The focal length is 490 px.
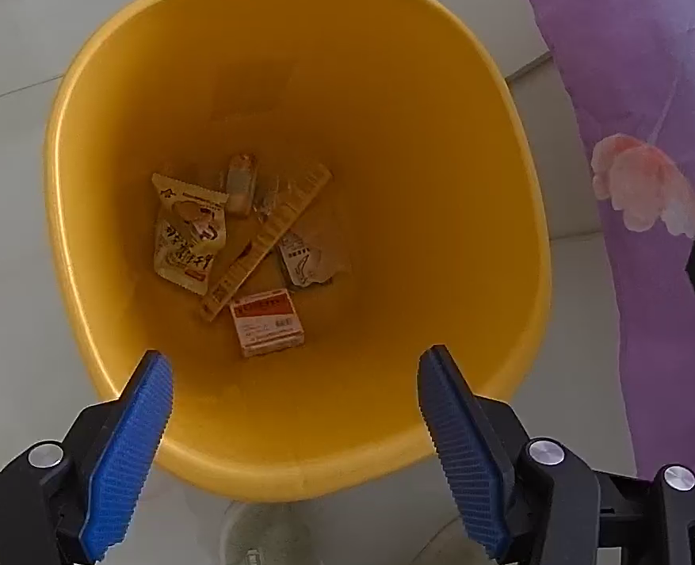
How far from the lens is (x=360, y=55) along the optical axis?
0.26m

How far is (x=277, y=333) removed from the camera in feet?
1.23

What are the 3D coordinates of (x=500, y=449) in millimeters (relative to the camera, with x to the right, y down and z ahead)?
(28, 31, 83)

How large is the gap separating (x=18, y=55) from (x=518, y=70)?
57.1 centimetres

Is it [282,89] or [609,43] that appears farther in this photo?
[282,89]

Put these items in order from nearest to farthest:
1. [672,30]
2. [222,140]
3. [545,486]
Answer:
[545,486] → [672,30] → [222,140]

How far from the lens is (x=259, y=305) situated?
1.255 feet

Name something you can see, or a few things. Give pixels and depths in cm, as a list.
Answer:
- yellow trash bin (109,156): 23.4 cm
- small orange box (270,323): 37.9 cm
- long comb-like strip (270,239): 39.7 cm
- yellow snack wrapper (187,235): 35.1 cm

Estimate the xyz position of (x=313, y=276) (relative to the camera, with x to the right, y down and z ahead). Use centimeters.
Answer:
(-2.8, -0.5, 40.5)

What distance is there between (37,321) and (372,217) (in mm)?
389

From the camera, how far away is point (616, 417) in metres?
0.40

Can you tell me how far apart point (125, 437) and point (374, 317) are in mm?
284

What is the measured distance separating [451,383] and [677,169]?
214 millimetres

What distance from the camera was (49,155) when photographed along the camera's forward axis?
0.15 metres

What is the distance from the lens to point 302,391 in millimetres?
288

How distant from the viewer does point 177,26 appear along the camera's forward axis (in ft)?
0.62

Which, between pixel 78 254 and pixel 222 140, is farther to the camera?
pixel 222 140

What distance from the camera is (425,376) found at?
0.385ft
